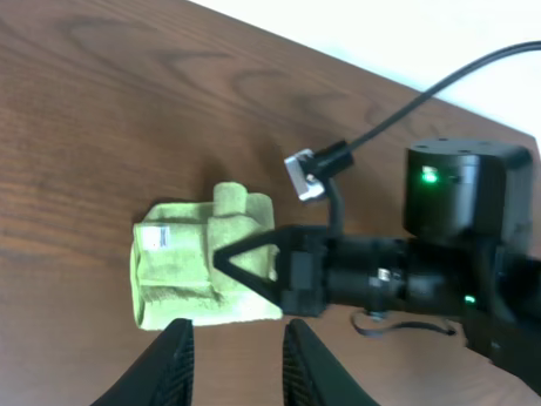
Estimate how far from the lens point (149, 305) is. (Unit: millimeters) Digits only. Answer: 335
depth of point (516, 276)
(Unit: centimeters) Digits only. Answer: 24.9
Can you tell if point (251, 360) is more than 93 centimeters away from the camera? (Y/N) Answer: N
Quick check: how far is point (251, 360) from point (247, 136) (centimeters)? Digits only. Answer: 26.4
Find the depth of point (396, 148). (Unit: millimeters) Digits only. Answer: 646
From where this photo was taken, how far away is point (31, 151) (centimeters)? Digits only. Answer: 33.7
